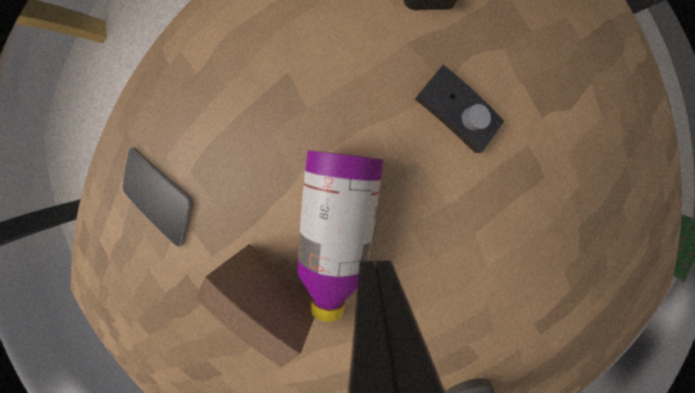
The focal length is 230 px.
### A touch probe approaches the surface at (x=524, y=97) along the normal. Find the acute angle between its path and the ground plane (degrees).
approximately 90 degrees

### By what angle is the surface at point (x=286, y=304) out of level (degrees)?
approximately 90 degrees

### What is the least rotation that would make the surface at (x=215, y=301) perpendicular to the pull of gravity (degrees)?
approximately 0 degrees

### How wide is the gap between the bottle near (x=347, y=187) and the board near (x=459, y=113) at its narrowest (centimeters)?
approximately 6.0 centimetres

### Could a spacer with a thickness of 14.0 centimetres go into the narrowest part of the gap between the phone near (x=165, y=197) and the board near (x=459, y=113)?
yes

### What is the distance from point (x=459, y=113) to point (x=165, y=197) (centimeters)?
approximately 32.7 centimetres

